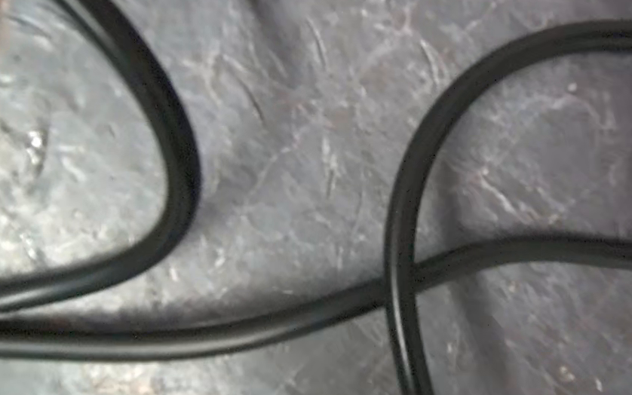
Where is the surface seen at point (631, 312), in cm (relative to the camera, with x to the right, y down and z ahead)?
(6.4, 2.2, 9.0)

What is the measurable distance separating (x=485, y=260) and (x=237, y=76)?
0.05 meters

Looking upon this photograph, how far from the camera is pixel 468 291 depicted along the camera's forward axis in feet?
0.30

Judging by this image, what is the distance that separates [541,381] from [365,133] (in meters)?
0.06

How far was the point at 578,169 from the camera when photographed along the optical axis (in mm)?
87

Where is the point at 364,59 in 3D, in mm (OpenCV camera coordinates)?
(9, -22, 88)

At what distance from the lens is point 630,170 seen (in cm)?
8.6

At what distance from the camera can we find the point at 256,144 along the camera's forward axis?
0.09 m

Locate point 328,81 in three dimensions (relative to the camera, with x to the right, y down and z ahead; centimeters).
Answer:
(0.3, -1.8, 8.9)

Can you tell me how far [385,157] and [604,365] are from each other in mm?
60

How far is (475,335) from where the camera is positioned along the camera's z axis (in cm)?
9.3

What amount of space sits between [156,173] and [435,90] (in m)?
0.05

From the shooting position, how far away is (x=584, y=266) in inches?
3.54

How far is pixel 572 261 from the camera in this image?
87 mm

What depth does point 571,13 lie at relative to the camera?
8.4 cm

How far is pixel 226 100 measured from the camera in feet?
0.30

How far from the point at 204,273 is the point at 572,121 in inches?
2.78

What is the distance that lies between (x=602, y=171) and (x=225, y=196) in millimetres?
69
